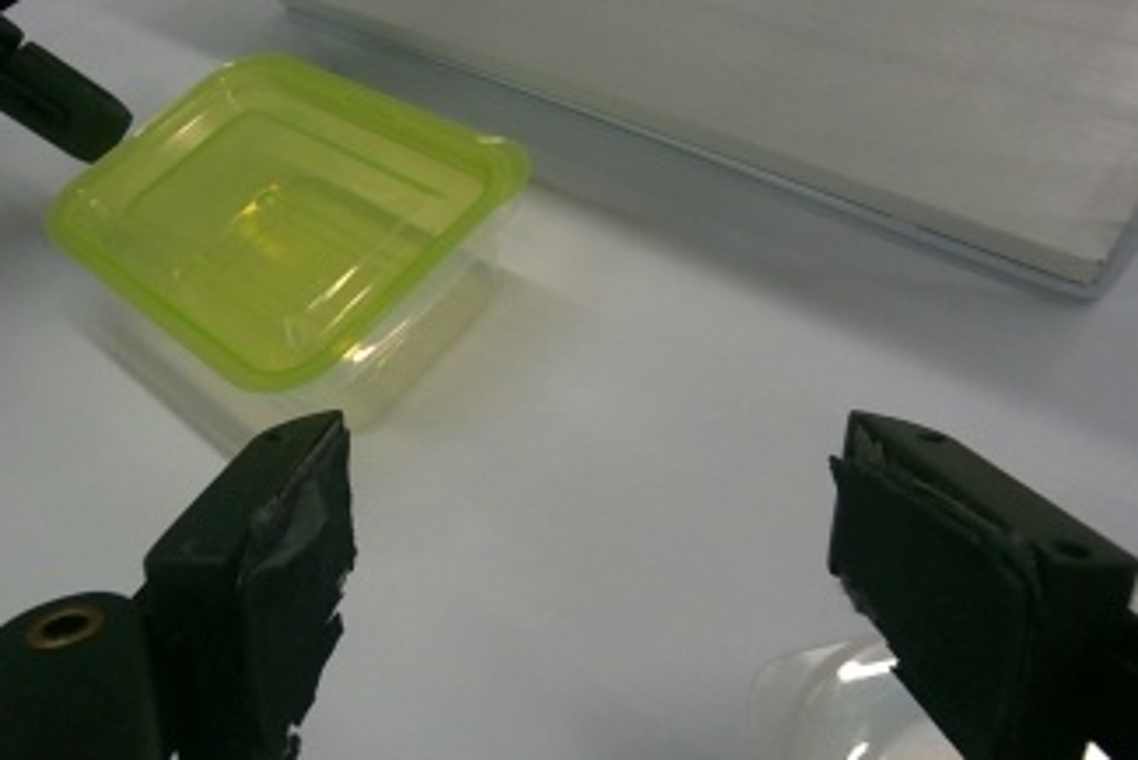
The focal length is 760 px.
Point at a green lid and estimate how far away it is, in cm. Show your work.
Pixel: (274, 211)
Opposite edges: (154, 318), (390, 99)
Span in pixels = √((390 - 154)² + (318 - 99)²) = 322 px
Real span ≈ 10.8 cm
Depth = focal length × real span / span in pixels = 760 × 10.8 / 322 = 25.5 cm
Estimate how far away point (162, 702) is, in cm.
6.4
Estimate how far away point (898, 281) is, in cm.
24.3
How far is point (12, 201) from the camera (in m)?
0.360
